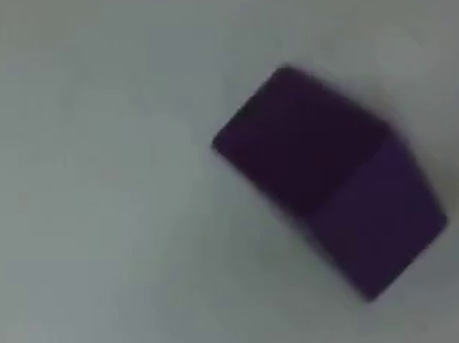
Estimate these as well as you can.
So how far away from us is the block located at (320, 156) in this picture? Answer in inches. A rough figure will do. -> The range from the camera to the block located at (320, 156) is 9 in.
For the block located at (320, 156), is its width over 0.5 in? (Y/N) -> Y
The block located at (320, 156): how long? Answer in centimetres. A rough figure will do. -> From one end to the other, the block located at (320, 156) is roughly 6 cm.
